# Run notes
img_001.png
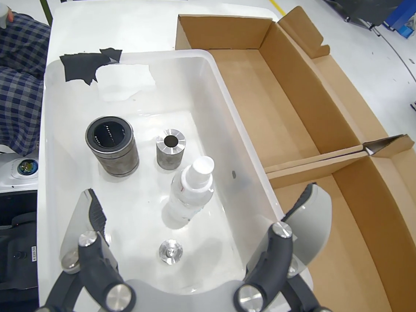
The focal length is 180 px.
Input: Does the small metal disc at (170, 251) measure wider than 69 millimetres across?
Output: No
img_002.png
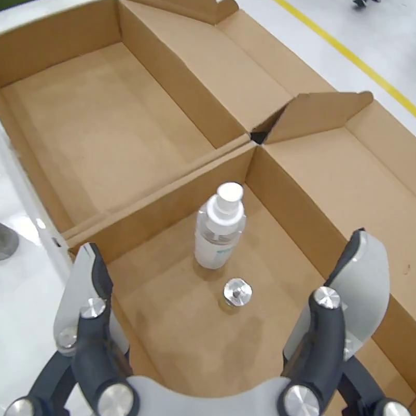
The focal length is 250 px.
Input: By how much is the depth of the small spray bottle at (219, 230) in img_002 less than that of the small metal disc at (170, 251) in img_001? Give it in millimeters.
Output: 43 millimetres
